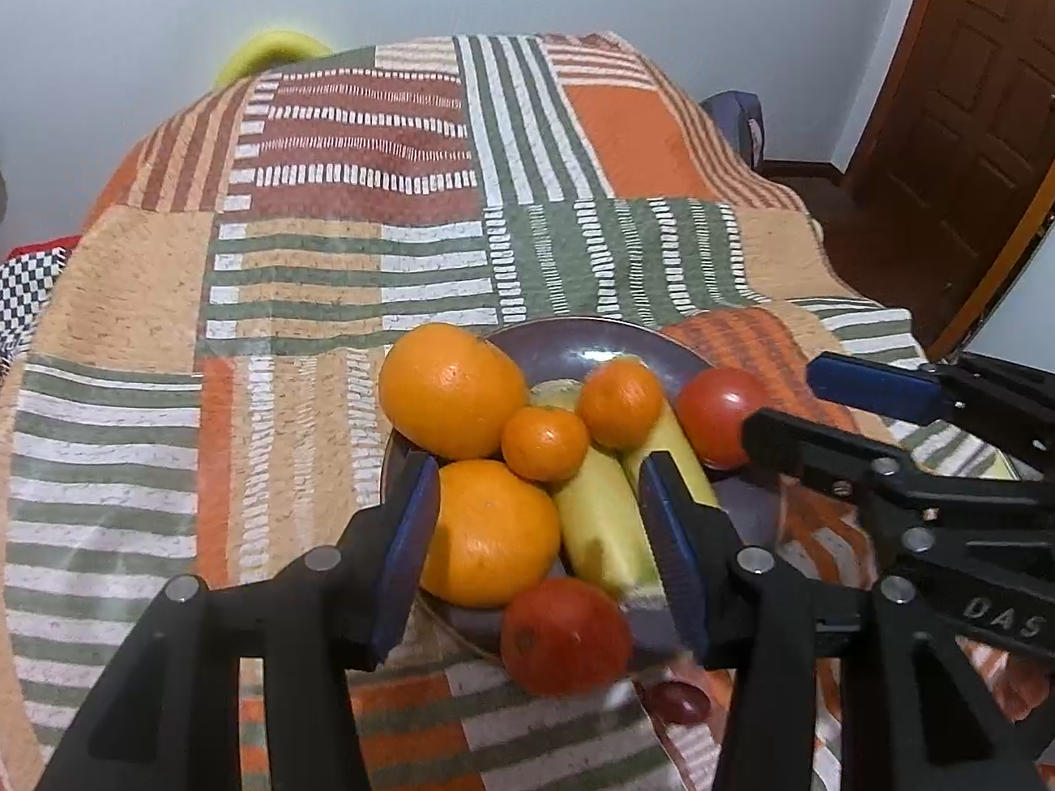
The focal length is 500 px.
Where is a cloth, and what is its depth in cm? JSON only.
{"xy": [186, 416], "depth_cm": 22.2}
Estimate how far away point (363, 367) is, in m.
0.276
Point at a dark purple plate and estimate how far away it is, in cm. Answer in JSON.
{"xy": [565, 346], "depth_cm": 27.4}
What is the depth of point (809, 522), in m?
0.218
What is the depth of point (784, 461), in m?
0.125
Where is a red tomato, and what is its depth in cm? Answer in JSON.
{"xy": [718, 397], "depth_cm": 21.6}
